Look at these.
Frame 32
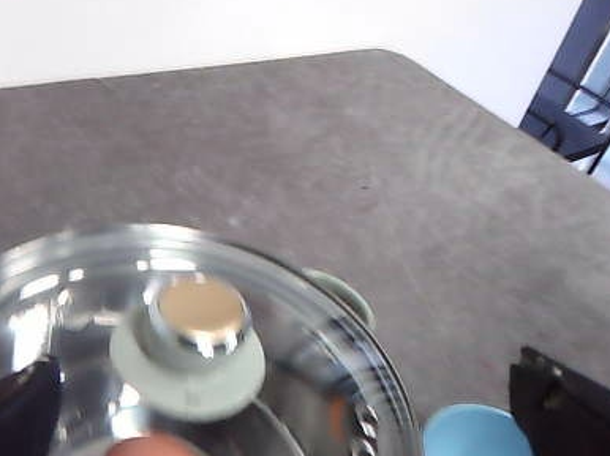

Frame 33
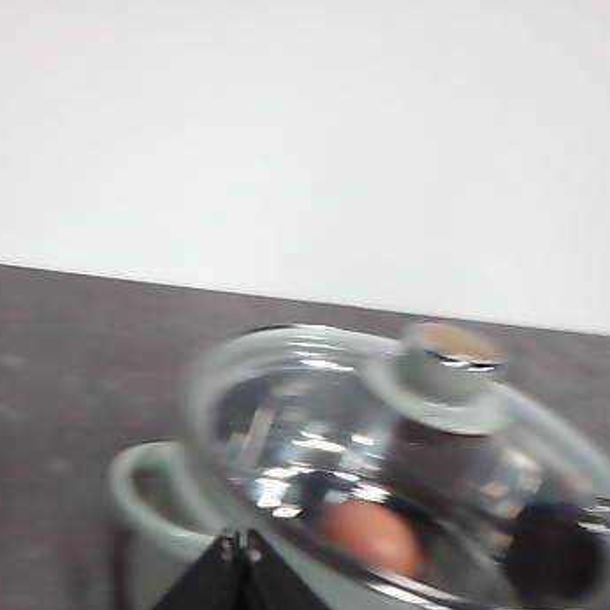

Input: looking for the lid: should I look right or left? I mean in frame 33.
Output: right
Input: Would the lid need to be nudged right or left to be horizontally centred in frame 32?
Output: right
